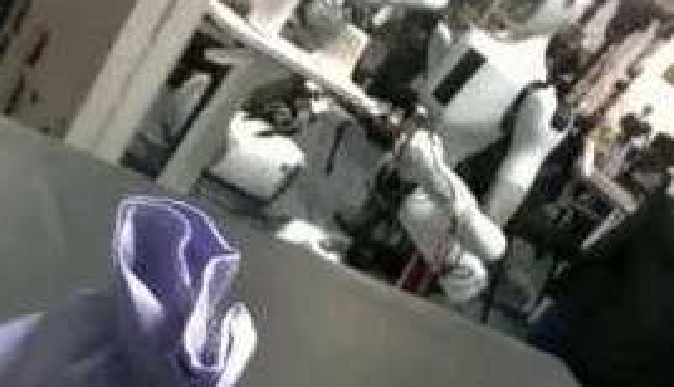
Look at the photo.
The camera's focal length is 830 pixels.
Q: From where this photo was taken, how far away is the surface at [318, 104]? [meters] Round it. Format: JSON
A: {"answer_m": 2.4}
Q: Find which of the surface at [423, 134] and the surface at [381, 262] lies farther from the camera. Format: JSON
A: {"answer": "surface at [381, 262]"}
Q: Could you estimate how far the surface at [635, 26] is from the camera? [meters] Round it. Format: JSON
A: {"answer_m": 2.6}
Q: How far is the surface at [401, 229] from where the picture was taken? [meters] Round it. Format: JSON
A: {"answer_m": 2.5}
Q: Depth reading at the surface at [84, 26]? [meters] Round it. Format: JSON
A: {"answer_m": 1.4}
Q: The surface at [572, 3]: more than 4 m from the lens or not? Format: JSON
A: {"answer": false}
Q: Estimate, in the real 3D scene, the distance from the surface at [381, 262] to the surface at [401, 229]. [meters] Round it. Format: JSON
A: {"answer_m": 0.1}
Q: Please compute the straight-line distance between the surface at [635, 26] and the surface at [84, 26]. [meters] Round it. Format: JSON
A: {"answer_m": 1.7}
